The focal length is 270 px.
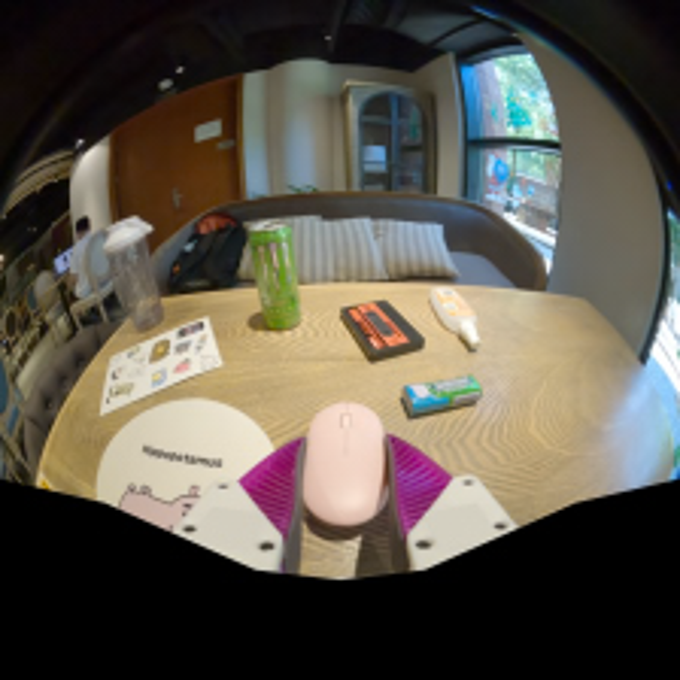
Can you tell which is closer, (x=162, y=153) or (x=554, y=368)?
(x=554, y=368)

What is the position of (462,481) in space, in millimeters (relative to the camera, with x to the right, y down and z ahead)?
(53, 61, 93)

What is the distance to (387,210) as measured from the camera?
126.3 centimetres

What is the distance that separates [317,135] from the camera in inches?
82.54

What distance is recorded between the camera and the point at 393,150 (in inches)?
76.95

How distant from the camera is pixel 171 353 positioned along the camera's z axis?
0.35 m

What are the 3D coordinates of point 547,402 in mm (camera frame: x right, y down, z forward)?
(257, 78, 245)

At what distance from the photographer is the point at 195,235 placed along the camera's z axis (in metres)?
1.27

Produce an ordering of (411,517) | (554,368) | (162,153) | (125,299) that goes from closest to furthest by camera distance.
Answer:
1. (411,517)
2. (554,368)
3. (125,299)
4. (162,153)

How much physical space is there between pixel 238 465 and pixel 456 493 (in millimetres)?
193

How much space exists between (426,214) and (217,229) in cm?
114.3

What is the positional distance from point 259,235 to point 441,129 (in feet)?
8.25

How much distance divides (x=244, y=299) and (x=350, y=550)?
1.488ft

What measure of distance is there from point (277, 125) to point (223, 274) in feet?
6.96

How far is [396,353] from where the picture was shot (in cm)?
33.1

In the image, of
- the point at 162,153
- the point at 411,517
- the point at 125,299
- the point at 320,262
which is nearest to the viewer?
the point at 411,517

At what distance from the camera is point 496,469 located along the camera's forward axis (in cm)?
19.3

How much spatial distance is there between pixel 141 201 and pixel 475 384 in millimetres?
3641

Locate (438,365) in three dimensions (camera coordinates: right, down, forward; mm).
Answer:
(123, 33, 316)

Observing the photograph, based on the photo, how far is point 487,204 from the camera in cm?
169.1

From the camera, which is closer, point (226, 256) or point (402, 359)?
point (402, 359)

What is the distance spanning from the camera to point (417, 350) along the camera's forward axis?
1.122ft

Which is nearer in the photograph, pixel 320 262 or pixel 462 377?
pixel 462 377
